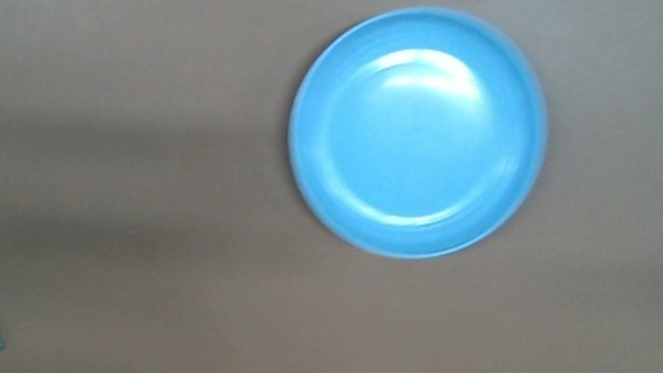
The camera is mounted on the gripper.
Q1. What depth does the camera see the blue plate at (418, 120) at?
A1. 47.6 cm or so.

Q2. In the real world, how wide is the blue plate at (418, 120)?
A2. I'd say 20.2 cm.

